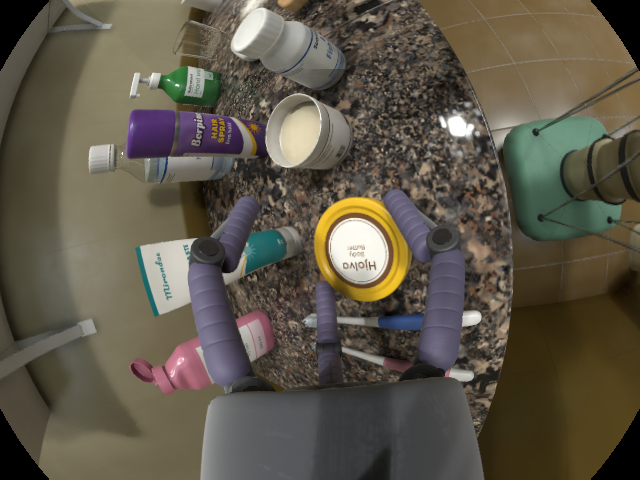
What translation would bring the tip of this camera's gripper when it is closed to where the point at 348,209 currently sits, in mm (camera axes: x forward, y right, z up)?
(8, 16, 20)

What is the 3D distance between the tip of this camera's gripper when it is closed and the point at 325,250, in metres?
0.026

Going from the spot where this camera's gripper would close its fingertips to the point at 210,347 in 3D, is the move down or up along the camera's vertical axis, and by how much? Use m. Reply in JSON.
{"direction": "down", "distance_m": 0.030}

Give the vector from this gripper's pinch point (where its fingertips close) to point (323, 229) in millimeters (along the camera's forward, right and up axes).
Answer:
(23, 0, 8)

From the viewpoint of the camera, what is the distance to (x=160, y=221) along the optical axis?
0.318 meters

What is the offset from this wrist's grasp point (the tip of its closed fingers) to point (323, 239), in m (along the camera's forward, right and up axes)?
(0.025, 0.000, 0.001)

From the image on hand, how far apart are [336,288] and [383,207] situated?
0.067 metres

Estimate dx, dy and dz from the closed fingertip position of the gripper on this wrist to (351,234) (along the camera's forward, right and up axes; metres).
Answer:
(0.010, 0.018, 0.004)

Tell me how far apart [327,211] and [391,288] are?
0.066 meters

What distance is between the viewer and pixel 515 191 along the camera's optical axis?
1.853 ft

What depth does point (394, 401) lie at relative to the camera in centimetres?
2.9

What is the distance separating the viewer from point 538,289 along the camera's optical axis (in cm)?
60.7

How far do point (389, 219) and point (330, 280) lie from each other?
63 millimetres

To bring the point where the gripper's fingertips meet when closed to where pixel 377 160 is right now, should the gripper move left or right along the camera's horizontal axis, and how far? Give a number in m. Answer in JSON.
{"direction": "right", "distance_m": 0.046}

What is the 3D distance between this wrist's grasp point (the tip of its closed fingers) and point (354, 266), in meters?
0.030

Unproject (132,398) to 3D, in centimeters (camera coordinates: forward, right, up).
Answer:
(20.7, -33.2, -28.1)

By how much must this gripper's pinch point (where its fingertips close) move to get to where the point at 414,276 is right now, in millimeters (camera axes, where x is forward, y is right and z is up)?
(40, 77, -30)

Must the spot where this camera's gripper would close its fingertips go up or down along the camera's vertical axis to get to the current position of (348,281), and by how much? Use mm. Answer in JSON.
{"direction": "down", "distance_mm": 28}

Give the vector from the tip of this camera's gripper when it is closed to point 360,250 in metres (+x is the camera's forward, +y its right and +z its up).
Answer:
(0.008, 0.024, -0.006)

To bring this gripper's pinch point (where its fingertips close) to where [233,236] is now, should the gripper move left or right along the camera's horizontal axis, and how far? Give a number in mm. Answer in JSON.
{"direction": "left", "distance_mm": 38}
